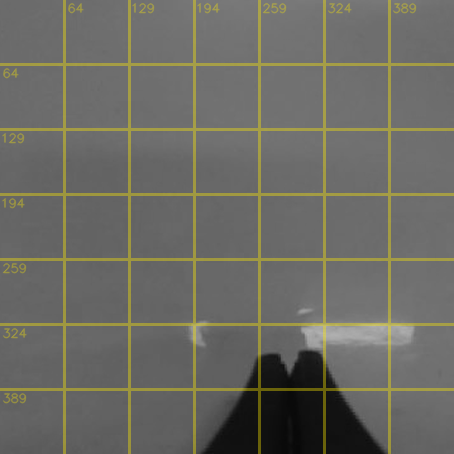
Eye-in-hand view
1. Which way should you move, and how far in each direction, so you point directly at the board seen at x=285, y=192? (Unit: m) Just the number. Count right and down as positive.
(-0.001, -0.027)
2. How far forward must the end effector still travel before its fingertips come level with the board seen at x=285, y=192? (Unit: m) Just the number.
0.043
